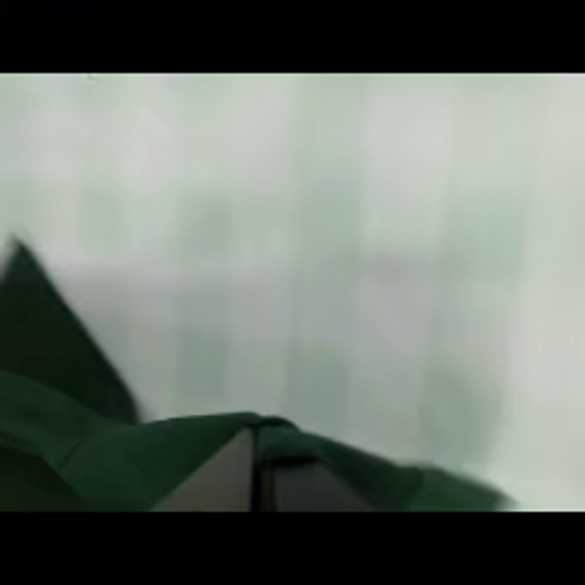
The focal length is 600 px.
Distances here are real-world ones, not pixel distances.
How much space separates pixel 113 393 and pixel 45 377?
0.181 ft

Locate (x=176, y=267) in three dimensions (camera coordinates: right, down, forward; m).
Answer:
(-0.050, -0.037, 0.383)

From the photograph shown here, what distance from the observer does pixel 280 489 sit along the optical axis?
14.4 centimetres

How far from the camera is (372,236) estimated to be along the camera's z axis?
0.312 meters

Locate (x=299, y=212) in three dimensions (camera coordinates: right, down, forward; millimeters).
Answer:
(25, -62, 329)

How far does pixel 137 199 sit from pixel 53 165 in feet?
0.251

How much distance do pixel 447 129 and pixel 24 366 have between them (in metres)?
0.328

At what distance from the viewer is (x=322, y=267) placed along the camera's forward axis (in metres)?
0.330

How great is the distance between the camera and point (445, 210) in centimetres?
29.0

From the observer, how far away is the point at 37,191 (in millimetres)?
428

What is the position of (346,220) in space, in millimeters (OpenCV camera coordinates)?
(49, -56, 316)

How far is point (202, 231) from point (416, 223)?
0.432ft

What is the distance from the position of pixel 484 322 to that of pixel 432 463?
0.081m

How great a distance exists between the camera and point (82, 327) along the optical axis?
43.1cm

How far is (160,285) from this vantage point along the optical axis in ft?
1.289

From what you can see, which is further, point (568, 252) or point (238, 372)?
point (238, 372)

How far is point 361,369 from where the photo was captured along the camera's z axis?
330mm

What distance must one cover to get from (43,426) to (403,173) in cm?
29.4

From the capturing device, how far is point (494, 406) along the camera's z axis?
298mm
